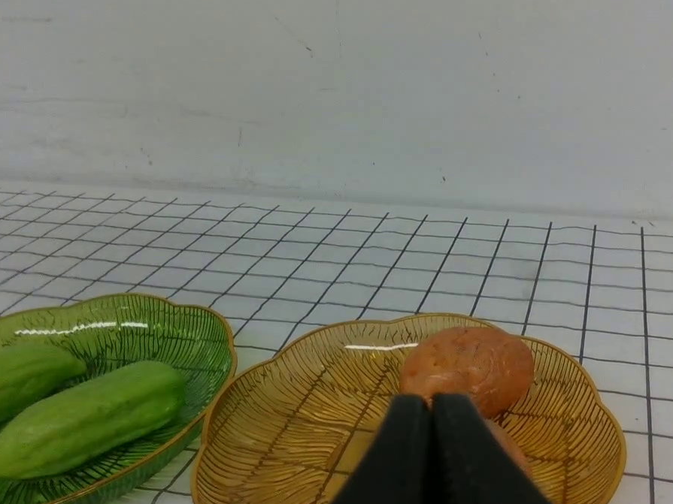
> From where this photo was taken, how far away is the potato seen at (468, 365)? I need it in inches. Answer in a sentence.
The potato seen at (468, 365) sits about 16.8 inches away.
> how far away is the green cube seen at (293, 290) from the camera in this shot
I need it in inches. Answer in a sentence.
I don't see the green cube anywhere in the frame.
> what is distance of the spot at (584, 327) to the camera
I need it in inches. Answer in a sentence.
I'd say 21.8 inches.
